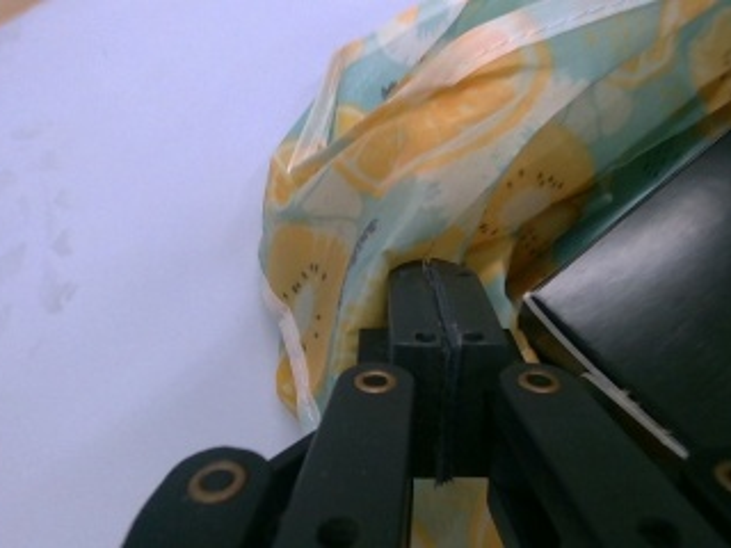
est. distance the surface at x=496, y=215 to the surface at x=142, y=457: 12.1 centimeters
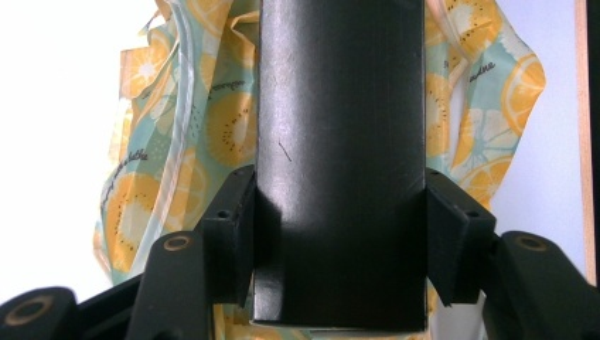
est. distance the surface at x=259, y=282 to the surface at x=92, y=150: 22.6 centimeters
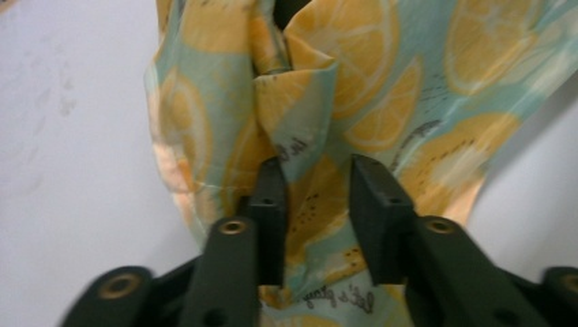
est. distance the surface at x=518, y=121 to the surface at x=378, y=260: 7.1 centimeters
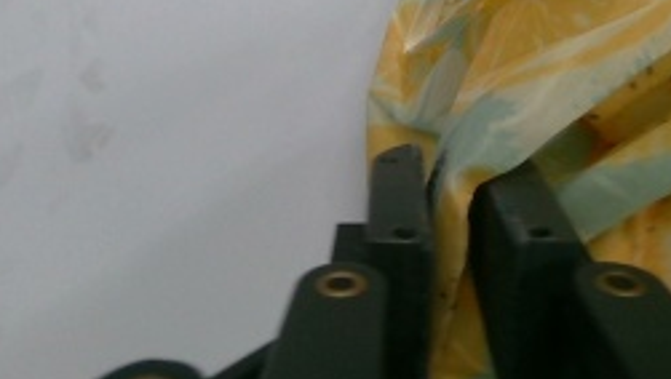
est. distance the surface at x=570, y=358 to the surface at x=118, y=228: 11.8 centimeters
